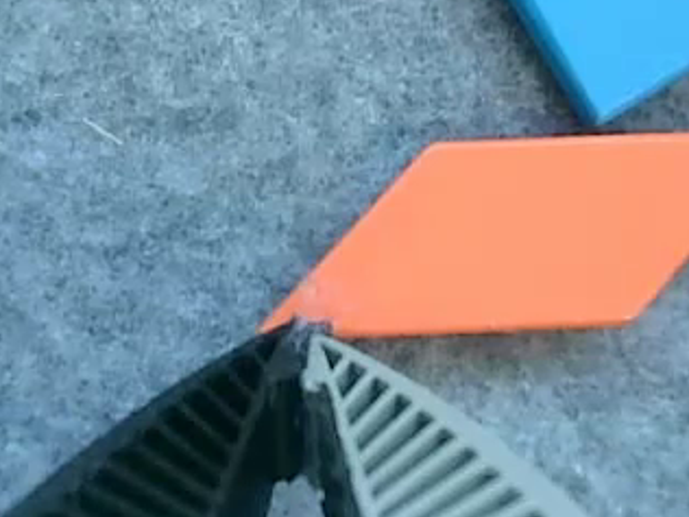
Prompt: For this image, determine the depth of the surface at (541, 5). I need it in m.
Response: 0.129

Prompt: the surface at (216, 465) further from lens than the surface at (428, 319)
(Y/N)
Response: N

Prompt: From this vantage point, how far off is the surface at (520, 166)? I need it in m.
Response: 0.127

Prompt: What depth would a depth sensor at the camera report for the surface at (541, 121)? I need it in m.
Response: 0.137

Prompt: Along the viewing direction, how far away is the surface at (44, 317)? I need it in m.
Response: 0.136

Prompt: What's the camera's distance to the surface at (121, 201)? I need it in m.
Response: 0.137

